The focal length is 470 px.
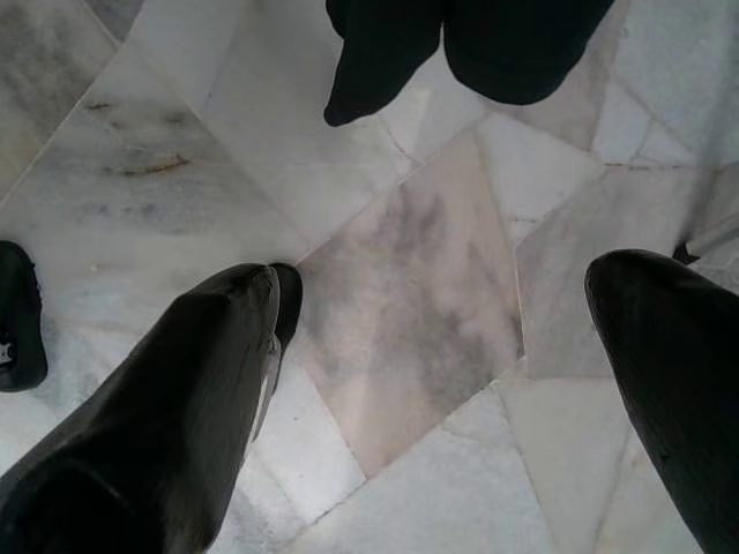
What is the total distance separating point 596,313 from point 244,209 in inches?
22.66

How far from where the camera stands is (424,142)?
63.8 centimetres

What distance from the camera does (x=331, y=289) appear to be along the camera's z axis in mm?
645

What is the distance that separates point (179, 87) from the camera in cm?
59.9

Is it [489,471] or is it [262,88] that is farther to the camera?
[489,471]

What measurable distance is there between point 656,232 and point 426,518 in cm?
54.4

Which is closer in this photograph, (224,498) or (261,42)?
(224,498)

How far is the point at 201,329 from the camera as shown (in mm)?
67

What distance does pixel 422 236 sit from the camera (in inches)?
25.59

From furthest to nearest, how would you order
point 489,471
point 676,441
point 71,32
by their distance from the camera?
point 489,471
point 71,32
point 676,441

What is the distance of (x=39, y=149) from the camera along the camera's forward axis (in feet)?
1.946

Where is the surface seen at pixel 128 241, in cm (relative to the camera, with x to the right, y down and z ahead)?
(-31.6, -4.4, 61.4)

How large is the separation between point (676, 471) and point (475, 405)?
0.641 meters

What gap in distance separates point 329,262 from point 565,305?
346 mm

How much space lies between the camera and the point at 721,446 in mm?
64

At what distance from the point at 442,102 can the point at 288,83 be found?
208 mm

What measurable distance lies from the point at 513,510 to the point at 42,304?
0.728m

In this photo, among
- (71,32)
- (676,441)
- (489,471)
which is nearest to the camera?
(676,441)

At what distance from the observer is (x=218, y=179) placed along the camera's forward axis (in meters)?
0.616

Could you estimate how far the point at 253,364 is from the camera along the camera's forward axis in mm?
85

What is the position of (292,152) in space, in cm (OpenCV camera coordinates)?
(-10.1, -16.1, 62.1)

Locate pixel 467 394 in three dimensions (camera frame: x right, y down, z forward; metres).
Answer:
(0.141, 0.173, 0.680)

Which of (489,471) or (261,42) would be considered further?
(489,471)
